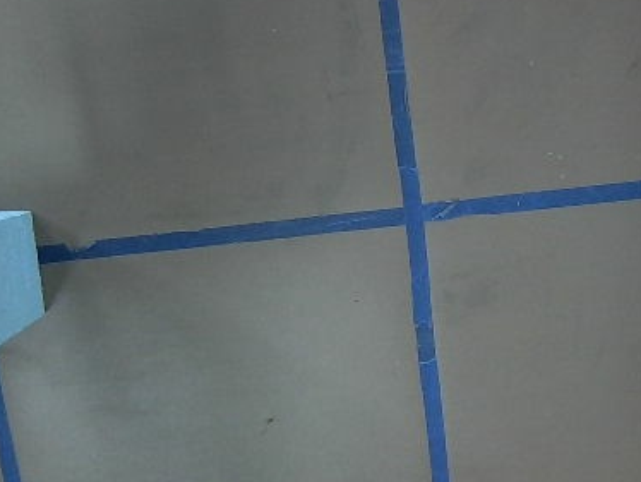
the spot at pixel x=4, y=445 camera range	0.480 m.
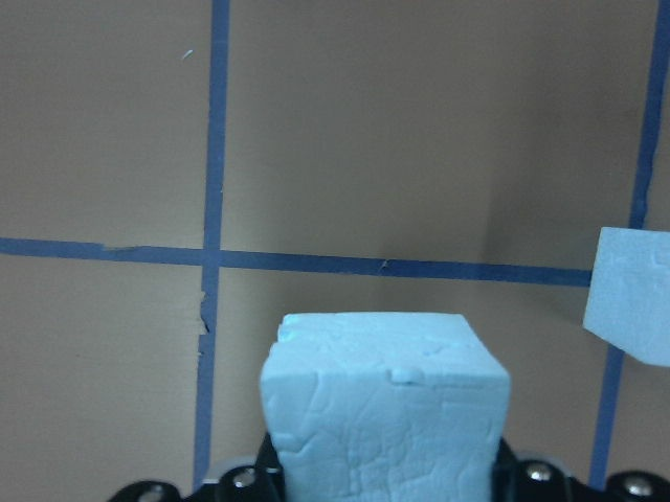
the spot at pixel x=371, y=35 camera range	0.265 m.
